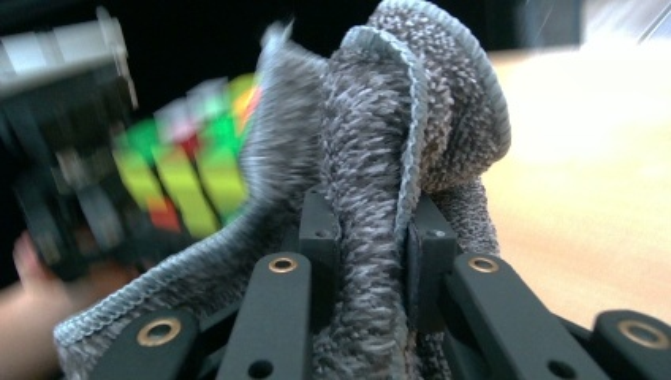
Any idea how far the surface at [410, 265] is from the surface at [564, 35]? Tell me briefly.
About 78 in apart.

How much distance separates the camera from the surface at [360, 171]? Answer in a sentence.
The camera is 3 in from the surface at [360, 171].

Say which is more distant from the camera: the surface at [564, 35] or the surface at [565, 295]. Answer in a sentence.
The surface at [564, 35], it's more distant.

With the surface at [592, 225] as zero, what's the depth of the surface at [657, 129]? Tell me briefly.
Approximately 2 in.

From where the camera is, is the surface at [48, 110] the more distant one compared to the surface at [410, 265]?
Yes.

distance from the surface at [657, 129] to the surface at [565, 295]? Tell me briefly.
Estimated: 8 in.

